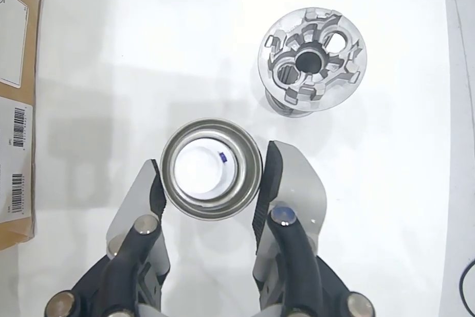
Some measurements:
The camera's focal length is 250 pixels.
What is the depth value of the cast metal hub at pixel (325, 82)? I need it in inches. 5.3 inches
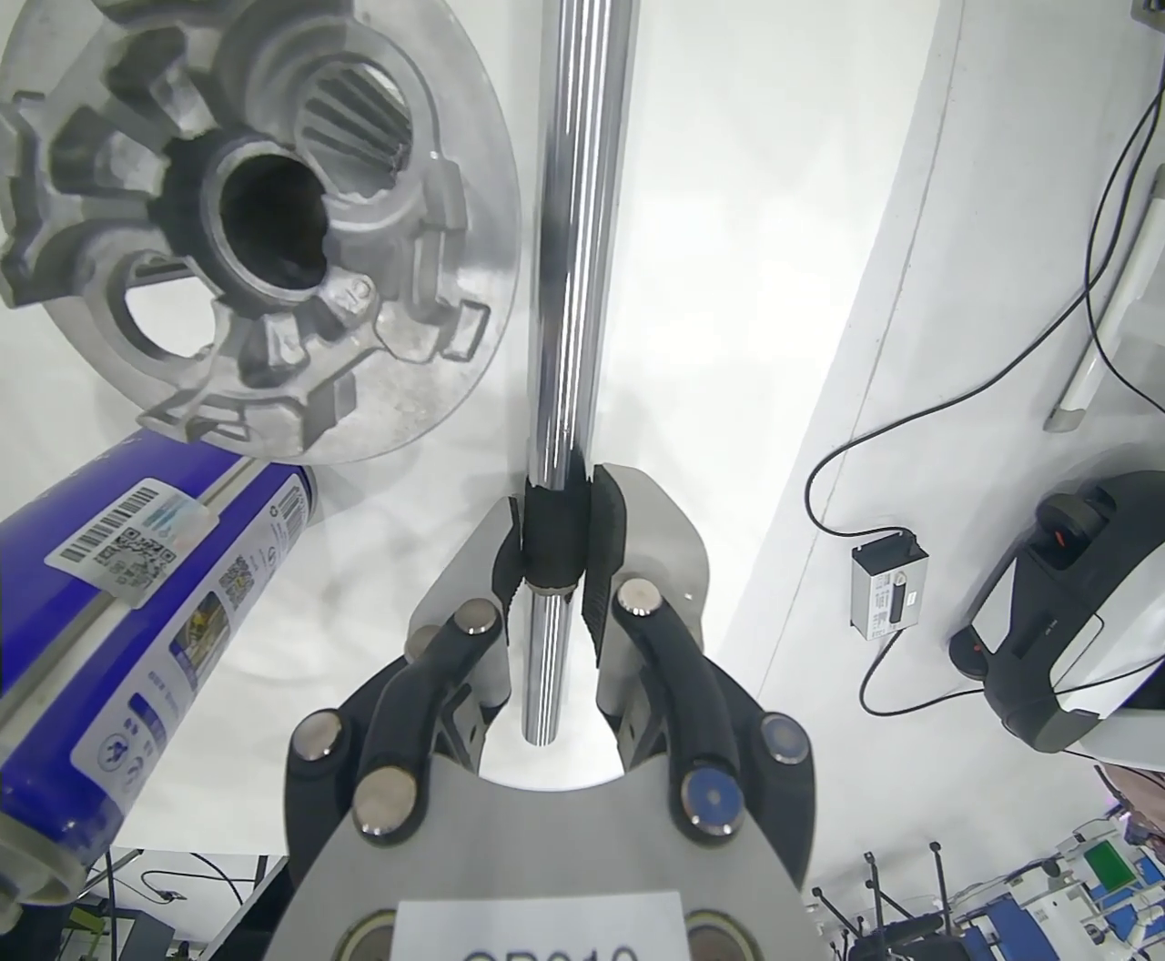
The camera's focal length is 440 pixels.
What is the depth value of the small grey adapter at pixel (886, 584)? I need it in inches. 33.9 inches
